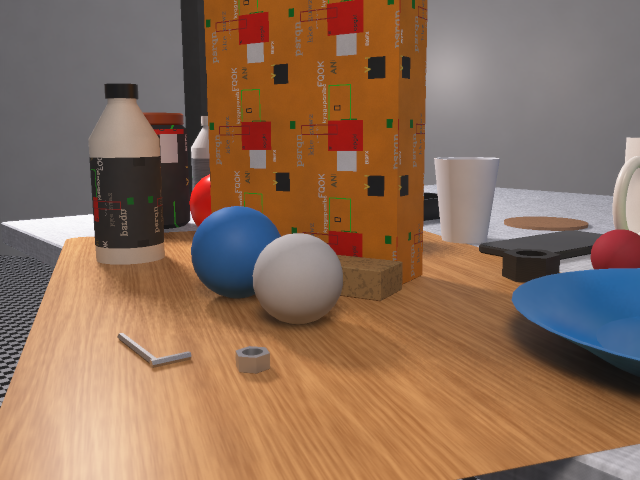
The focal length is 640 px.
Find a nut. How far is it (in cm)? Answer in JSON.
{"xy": [252, 359], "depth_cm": 32.0}
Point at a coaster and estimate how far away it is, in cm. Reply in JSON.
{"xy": [546, 223], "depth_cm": 80.3}
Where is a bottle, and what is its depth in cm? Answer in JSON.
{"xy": [126, 182], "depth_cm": 57.9}
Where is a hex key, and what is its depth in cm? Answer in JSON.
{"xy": [150, 357], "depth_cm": 33.4}
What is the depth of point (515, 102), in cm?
295.7
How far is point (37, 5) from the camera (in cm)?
372.7
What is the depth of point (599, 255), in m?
0.491
